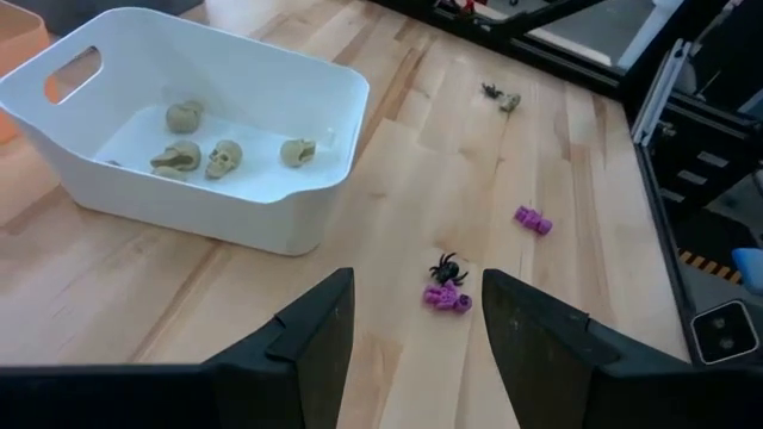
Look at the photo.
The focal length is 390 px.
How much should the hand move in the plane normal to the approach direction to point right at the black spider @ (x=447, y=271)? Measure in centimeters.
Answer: The gripper should go 3.7 cm right and 8.4 cm down.
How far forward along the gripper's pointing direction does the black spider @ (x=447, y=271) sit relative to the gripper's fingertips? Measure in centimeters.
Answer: Something like 16.9 cm.
